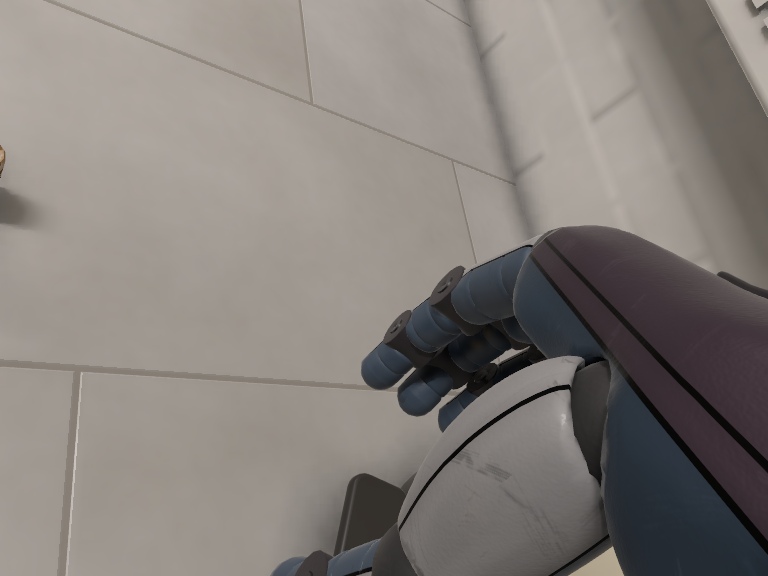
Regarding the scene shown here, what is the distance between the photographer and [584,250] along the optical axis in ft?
0.323

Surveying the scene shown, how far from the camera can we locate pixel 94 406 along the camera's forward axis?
363 mm

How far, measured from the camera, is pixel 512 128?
824 mm

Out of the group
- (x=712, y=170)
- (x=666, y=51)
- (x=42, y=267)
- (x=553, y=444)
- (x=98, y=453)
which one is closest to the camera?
(x=553, y=444)

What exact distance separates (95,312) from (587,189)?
55.6cm

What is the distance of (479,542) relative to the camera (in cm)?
7.7

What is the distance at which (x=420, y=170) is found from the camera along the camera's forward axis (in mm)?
679

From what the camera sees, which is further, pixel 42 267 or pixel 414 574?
pixel 42 267

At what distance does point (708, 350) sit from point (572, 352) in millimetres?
24

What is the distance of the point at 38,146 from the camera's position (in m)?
0.411

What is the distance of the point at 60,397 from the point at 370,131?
1.381ft

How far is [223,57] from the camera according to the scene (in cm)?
56.0

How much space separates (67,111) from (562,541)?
47.1cm

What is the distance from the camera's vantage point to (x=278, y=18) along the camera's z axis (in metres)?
0.637

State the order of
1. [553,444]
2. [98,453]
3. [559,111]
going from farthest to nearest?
[559,111], [98,453], [553,444]

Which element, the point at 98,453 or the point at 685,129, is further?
the point at 685,129

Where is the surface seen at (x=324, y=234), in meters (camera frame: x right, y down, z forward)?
(-0.054, -0.049, 0.543)

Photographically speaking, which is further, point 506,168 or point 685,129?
point 506,168

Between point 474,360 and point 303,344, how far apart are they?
324 millimetres

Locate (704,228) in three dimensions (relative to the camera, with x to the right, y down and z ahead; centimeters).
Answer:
(32.1, -6.0, 59.5)

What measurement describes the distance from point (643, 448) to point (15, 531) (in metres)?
0.353

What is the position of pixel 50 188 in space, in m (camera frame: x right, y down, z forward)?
(-0.226, -0.068, 0.404)

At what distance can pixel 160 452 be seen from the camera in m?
0.375
